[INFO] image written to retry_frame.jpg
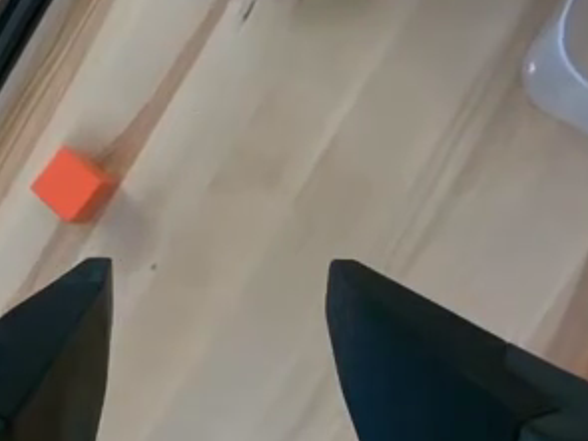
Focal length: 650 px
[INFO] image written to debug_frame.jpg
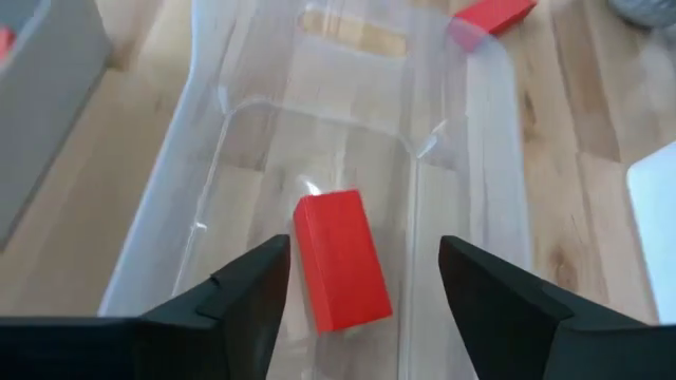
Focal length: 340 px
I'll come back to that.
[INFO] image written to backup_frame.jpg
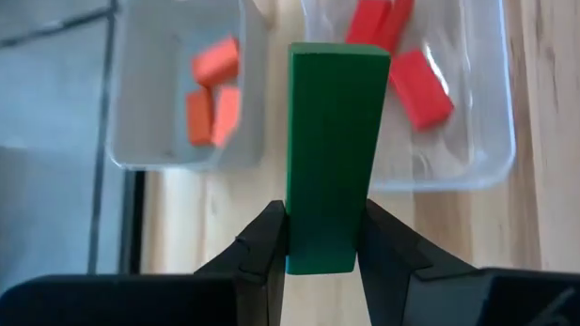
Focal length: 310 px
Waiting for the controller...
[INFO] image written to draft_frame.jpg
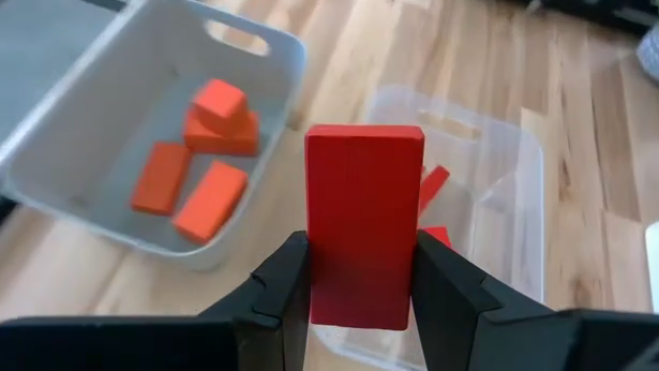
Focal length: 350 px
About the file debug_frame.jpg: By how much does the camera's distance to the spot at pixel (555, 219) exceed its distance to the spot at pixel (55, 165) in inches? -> Roughly 2.4 inches.
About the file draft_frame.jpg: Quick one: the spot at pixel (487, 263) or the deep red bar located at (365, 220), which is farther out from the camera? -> Farther: the spot at pixel (487, 263)
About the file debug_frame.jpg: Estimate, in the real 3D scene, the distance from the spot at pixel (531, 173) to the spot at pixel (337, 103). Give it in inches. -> It comes to 5.8 inches.
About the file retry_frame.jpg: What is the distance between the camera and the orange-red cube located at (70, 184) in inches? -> Depth: 13.1 inches.
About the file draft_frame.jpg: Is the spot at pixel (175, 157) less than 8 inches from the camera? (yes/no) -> no
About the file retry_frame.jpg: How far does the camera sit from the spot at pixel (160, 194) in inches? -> 14.1 inches, roughly.
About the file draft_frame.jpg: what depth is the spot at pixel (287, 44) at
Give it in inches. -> The spot at pixel (287, 44) sits about 11.4 inches away.
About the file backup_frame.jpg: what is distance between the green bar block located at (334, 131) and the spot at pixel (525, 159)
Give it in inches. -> About 9.2 inches.
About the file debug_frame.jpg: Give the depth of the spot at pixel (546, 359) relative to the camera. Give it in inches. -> Its depth is about 2.5 inches.
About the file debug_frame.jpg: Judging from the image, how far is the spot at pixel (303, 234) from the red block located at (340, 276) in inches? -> I'd say 1.1 inches.
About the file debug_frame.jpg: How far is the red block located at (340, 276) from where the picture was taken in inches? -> That's 6.0 inches.
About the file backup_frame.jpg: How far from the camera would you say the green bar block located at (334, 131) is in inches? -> The camera is 3.1 inches from the green bar block located at (334, 131).
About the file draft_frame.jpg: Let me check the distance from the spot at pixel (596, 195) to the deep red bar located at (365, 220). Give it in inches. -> They're about 15.1 inches apart.
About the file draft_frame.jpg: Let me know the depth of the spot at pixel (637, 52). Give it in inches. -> It's about 18.8 inches away.
